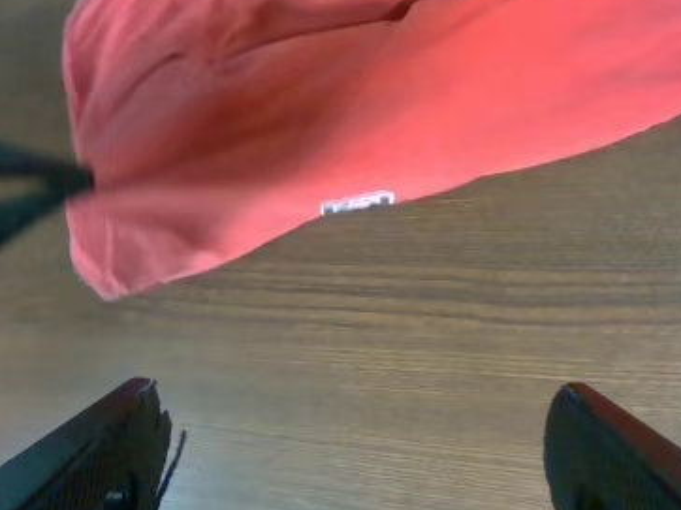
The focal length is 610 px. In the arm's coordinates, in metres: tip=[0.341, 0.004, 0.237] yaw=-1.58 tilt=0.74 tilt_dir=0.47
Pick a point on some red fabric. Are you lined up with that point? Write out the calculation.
Red fabric: pixel (420, 29)
Spot straight below the gripper: (542, 350)
Gap right in the image ≈ -0.059 m
Gap up in the image ≈ 0.185 m
Image right, in the arm's axes = (cos(yaw), sin(yaw)) = (cos(-1.58), sin(-1.58)) = (-0.009, -1.000)
Image up, in the arm's axes = (-sin(yaw), cos(yaw)) = (1.000, -0.009)
Move = gap right × image right + gap up × image up = -0.059 × (-0.009, -1.000) + 0.185 × (1.000, -0.009) = (0.186, 0.057) m
Target = tip + move = (0.341, 0.004) + (0.186, 0.057) = (0.527, 0.061) m
Distance to move = √(0.186² + 0.057²) = 0.195 m
Lined up (within 0.02 m)? 0.195 ≥ 0.02, so no
